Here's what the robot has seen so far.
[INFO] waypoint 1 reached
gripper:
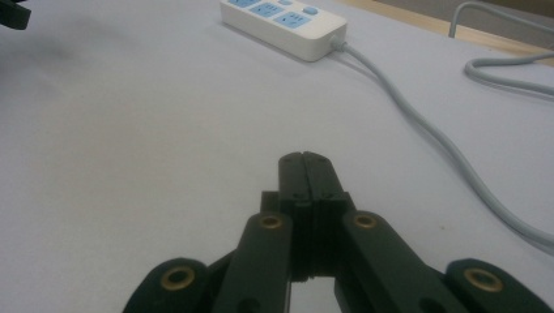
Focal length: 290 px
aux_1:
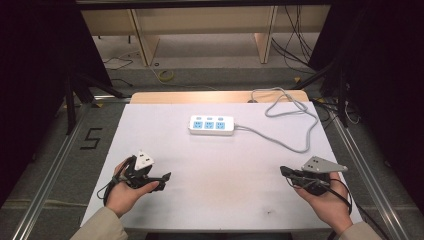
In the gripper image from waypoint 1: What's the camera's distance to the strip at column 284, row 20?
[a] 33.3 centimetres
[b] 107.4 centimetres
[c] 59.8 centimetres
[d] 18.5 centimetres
[a]

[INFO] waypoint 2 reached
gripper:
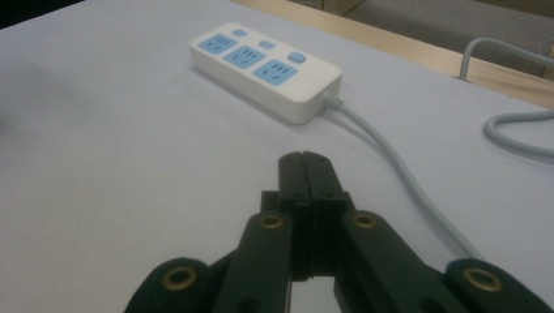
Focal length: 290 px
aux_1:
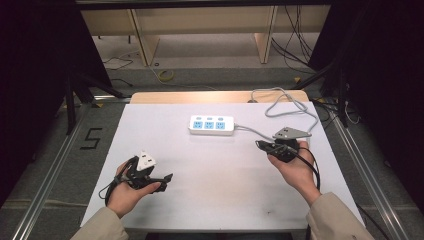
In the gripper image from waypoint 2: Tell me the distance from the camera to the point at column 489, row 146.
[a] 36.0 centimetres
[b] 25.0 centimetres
[b]

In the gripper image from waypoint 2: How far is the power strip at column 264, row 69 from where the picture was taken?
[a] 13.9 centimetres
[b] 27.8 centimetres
[b]

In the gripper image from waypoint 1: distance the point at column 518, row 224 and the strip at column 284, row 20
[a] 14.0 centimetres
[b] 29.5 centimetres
[b]

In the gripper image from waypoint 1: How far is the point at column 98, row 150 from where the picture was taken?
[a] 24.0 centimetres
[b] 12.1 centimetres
[a]

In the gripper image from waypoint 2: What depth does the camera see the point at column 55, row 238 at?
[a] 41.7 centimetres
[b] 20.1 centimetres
[b]

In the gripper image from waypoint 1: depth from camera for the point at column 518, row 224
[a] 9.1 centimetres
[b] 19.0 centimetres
[b]

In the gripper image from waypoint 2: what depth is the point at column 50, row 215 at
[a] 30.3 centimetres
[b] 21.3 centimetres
[b]

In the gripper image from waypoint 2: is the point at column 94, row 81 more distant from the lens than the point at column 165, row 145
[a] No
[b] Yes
[b]

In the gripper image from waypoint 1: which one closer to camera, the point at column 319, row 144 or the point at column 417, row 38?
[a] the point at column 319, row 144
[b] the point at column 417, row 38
[a]

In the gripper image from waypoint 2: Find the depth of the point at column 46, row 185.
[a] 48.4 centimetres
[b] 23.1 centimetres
[b]

